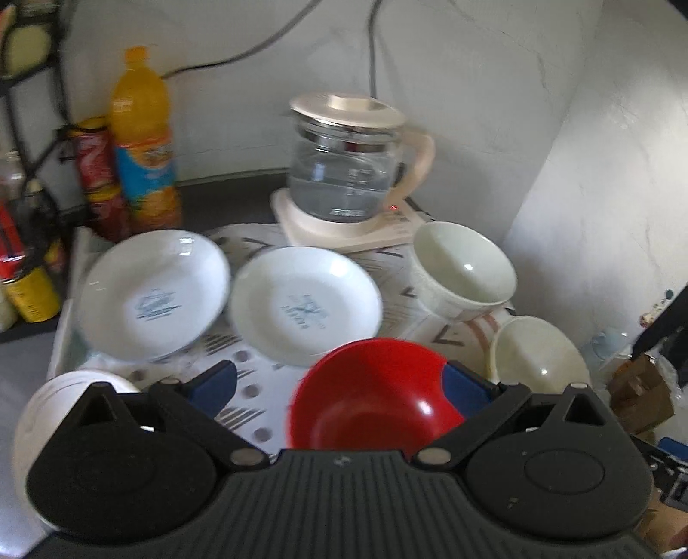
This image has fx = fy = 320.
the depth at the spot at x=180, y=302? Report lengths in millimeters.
about 372 millimeters
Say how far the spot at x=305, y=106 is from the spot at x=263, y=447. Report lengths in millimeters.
about 393 millimeters
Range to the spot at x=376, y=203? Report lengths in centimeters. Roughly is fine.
about 43 centimeters
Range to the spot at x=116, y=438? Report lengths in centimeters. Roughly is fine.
about 5 centimeters
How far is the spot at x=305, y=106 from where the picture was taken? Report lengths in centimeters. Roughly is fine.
about 36 centimeters
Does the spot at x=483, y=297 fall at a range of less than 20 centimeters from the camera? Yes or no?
no
